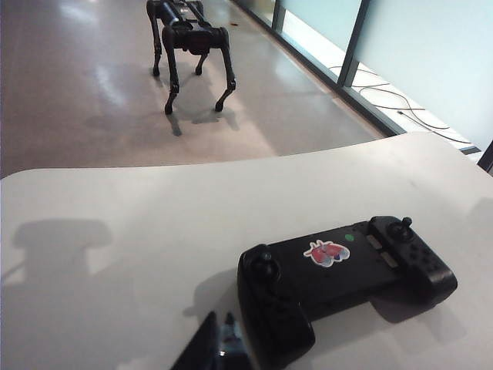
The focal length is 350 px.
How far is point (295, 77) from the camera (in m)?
2.520
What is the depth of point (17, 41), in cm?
238.4
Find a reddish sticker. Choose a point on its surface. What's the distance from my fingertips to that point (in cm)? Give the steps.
Where the fingertips would meet: pixel (218, 326), depth ≈ 9.5 cm
Reddish sticker: pixel (324, 253), depth ≈ 37.4 cm
Ahead = object depth - fingertip depth = 37.4 - 9.5 = 27.9 cm
Right of the fingertips ≈ 8.6 cm
Down from the fingertips ≈ 3.5 cm
Total distance = √(ahead² + right² + down²) = √(27.9² + 8.6² + 3.5²) = 29.4 cm
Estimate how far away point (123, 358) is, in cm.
29.6
